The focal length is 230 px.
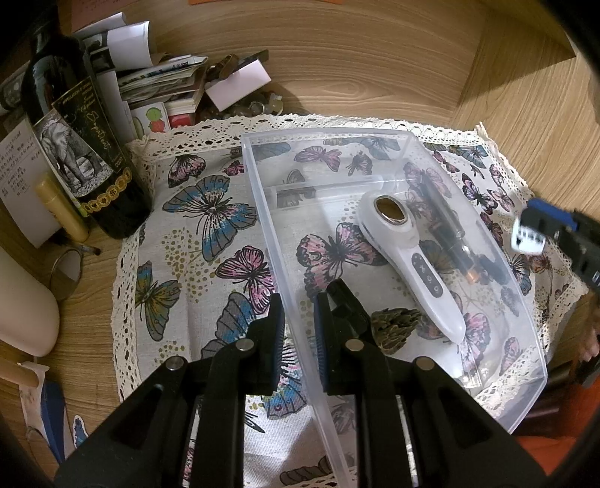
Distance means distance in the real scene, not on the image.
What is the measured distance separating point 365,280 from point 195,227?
15.7 cm

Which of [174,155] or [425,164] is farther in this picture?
[174,155]

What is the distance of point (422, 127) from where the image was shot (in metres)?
0.323

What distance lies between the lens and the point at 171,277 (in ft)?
0.557

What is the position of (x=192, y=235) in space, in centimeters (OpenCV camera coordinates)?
(-9.7, -0.5, 19.1)

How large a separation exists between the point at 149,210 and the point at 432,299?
0.918 ft

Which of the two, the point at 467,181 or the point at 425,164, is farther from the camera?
the point at 467,181

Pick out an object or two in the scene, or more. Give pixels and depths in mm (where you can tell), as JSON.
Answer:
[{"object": "yellow tube", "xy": [62, 210]}, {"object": "dark wine bottle", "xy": [86, 150]}, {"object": "clear plastic box", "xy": [259, 195]}, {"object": "white box", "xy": [527, 237]}, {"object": "dark pen-like stick", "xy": [446, 225], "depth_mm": 183}]

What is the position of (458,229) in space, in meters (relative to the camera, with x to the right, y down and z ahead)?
(0.142, -0.011, 0.172)

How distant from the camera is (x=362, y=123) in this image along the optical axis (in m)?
0.294

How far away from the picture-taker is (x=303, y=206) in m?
0.222

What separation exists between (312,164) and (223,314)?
146 mm

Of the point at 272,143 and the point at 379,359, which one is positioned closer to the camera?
the point at 379,359

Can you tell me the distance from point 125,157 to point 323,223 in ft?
0.668

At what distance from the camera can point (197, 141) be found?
220 millimetres

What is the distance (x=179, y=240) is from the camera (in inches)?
7.40

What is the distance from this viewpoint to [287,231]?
0.203 meters

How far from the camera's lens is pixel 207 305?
6.32 inches
